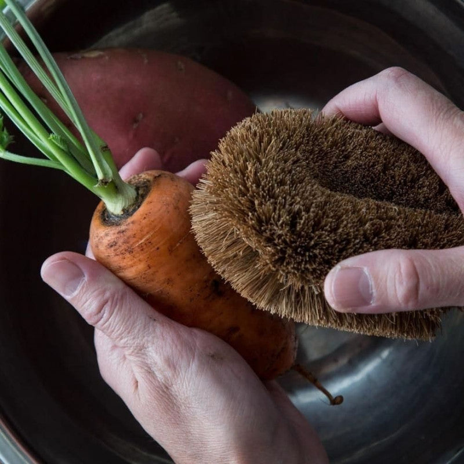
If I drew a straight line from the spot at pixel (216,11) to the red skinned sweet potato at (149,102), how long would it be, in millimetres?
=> Looks like 63mm.
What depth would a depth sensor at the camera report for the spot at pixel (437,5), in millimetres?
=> 294mm or so.
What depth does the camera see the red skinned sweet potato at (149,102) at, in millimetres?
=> 312mm from the camera.
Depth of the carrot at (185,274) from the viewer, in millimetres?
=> Around 257mm.
